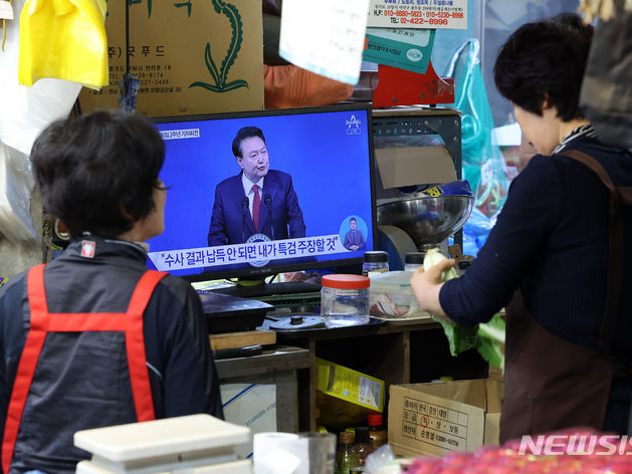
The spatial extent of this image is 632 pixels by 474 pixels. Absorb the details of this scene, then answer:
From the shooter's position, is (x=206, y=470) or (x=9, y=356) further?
(x=9, y=356)

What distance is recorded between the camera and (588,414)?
392cm

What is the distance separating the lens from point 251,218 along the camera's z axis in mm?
6315

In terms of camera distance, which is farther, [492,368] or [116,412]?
[492,368]

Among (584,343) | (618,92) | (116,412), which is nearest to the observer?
(618,92)

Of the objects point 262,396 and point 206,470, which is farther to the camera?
point 262,396

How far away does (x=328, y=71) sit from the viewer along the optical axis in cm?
335

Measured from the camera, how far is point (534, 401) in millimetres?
4030

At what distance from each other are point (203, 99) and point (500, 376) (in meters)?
1.85

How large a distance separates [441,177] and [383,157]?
1.02 feet

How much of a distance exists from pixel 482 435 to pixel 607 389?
131cm

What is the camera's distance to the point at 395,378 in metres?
6.07

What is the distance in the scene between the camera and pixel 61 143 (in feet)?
11.1

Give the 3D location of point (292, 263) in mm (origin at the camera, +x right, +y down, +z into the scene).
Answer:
(-85, 98, 6476)

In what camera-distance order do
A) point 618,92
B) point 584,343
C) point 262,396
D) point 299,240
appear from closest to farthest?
1. point 618,92
2. point 584,343
3. point 262,396
4. point 299,240

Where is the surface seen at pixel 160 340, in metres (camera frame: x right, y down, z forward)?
(-0.29, 0.19, 3.27)

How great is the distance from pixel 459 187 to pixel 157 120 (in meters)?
1.58

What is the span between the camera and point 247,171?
20.7 feet

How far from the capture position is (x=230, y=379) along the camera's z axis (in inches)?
210

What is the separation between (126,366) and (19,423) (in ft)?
0.80

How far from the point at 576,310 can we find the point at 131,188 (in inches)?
41.7

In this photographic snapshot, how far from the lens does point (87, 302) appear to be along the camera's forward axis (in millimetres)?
3289

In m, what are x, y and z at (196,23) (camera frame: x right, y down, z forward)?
(-0.46, -0.82, 6.77)
